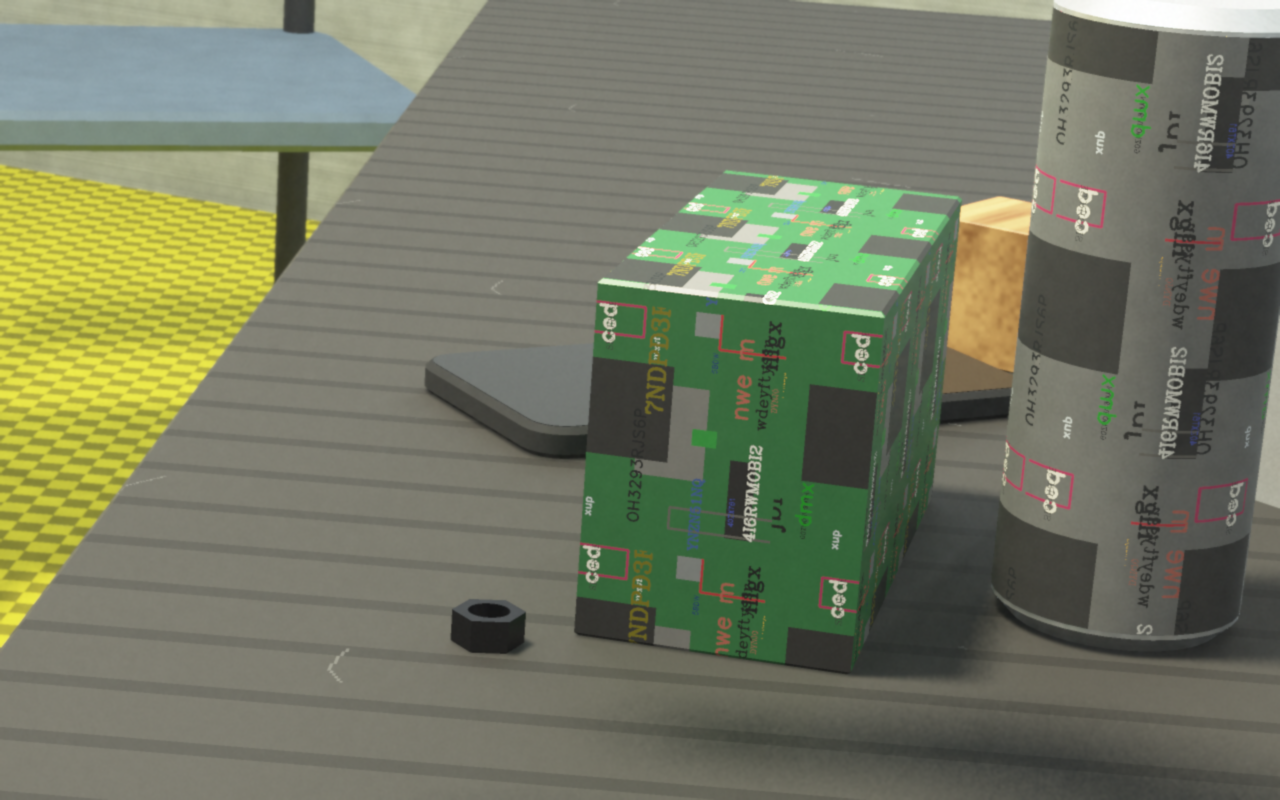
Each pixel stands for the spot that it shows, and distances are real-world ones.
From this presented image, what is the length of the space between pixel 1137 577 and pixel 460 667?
5.53 inches

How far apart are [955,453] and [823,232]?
12.8 centimetres

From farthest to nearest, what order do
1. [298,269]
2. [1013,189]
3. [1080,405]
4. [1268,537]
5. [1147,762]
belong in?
[1013,189] → [298,269] → [1268,537] → [1080,405] → [1147,762]

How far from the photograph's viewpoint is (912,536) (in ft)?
2.168

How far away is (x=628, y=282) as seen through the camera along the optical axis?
0.567 m

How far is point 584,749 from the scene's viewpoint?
530mm

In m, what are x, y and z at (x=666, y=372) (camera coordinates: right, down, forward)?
(0.005, -0.005, 0.569)

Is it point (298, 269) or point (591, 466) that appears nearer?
point (591, 466)

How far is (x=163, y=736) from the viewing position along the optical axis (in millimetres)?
522

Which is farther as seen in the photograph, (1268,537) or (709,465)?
(1268,537)

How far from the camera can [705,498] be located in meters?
0.573

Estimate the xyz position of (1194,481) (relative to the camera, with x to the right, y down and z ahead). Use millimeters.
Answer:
(113, 17, 589)

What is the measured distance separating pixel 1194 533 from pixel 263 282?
307.0cm

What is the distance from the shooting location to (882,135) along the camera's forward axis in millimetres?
1173

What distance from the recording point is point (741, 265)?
23.13 inches

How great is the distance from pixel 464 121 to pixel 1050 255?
1.884 ft

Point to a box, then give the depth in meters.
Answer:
(765, 419), 0.567 meters

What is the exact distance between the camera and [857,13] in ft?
4.997
